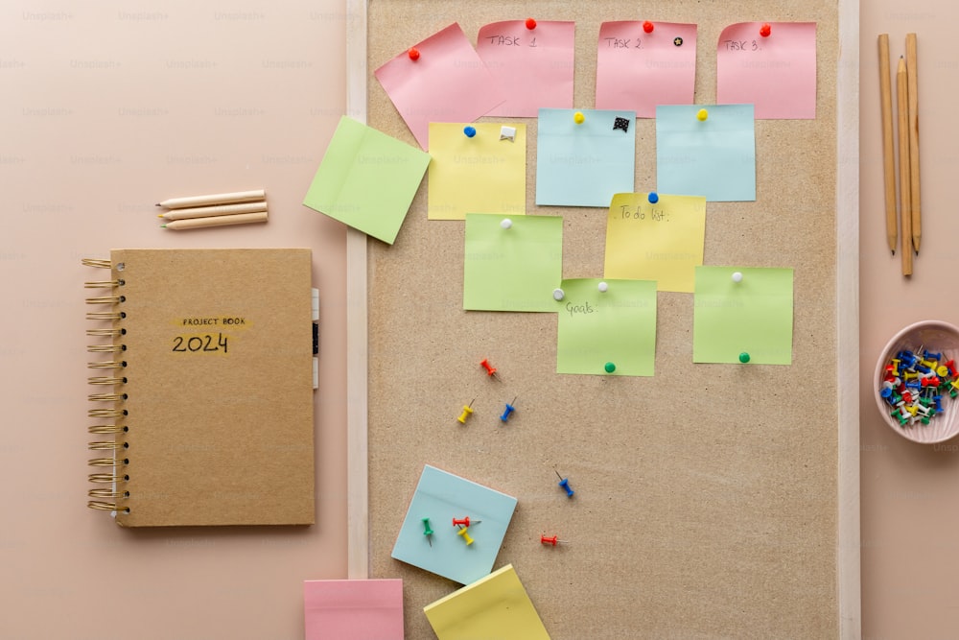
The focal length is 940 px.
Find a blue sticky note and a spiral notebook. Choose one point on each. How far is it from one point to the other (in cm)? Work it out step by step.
Blue sticky note: pixel (447, 536), depth ≈ 73.5 cm
Spiral notebook: pixel (202, 387), depth ≈ 73.7 cm
Offset in the image plane ≈ 22.3 cm
Depth offset = 73.7 - 73.5 = 0.2 cm
Total distance = sqrt(offset in the image plane^2 + depth offset^2) = sqrt(22.3^2 + 0.2^2) = 22.3 cm
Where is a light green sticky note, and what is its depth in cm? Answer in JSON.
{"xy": [367, 179], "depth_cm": 73.4}
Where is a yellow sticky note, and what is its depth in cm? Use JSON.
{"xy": [656, 239], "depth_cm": 73.3}
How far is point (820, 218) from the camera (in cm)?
73.5
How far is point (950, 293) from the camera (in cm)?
74.4
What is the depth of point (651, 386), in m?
0.74
